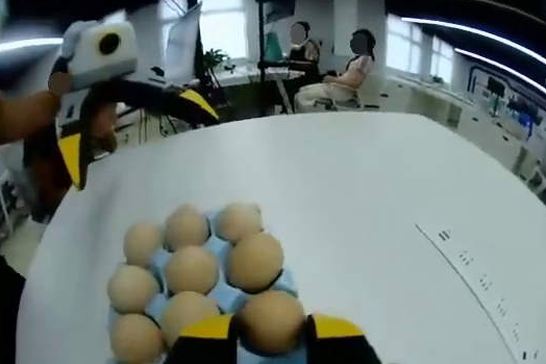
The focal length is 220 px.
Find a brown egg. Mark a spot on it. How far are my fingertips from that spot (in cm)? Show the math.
Where the fingertips would meet: at (290, 302), depth ≈ 12.8 cm
Brown egg: at (254, 264), depth ≈ 14.2 cm
Forward = object depth - fingertip depth = 14.2 - 12.8 = 1.4 cm
Right of the fingertips ≈ -2.3 cm
Down from the fingertips ≈ -2.2 cm
Total distance = √(forward² + right² + down²) = √(1.4² + (-2.3)² + (-2.2)²) = 3.5 cm
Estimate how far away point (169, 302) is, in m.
0.117
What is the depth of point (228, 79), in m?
1.617
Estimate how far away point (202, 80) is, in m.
0.532
